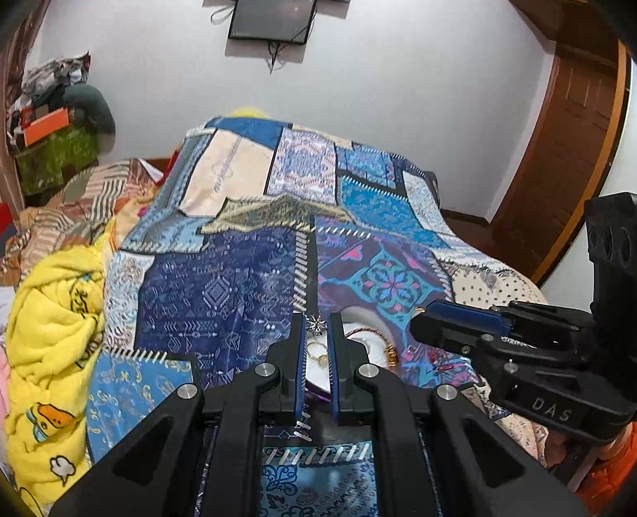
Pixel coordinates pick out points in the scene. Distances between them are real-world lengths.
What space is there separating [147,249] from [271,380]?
1.036ft

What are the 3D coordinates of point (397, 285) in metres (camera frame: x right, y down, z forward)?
(0.097, 0.033, 0.301)

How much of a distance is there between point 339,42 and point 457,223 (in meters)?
1.66

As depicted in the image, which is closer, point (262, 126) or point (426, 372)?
point (426, 372)

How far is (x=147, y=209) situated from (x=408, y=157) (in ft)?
5.16

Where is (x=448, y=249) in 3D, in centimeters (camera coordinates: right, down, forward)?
(27.1, -1.8, 48.1)

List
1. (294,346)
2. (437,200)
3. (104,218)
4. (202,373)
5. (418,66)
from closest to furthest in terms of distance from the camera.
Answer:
(294,346)
(202,373)
(104,218)
(418,66)
(437,200)

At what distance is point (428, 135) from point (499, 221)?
3.525 ft

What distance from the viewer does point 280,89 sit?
113.9 centimetres

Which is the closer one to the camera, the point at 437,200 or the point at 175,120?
the point at 175,120

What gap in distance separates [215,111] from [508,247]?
2.36 metres

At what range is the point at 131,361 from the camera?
0.21 meters

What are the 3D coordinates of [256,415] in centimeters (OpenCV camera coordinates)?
(-1.8, 4.5, 6.1)

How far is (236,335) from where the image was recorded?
213 mm

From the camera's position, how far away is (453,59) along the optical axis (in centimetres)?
105.0

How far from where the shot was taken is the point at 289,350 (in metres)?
0.09

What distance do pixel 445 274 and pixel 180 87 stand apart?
148.8 cm

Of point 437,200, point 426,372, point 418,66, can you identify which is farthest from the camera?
point 437,200

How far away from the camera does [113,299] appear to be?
0.794 feet

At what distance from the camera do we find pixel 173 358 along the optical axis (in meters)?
0.21

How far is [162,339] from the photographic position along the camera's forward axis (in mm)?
220

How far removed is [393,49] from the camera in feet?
3.35

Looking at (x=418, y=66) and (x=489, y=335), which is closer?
(x=489, y=335)
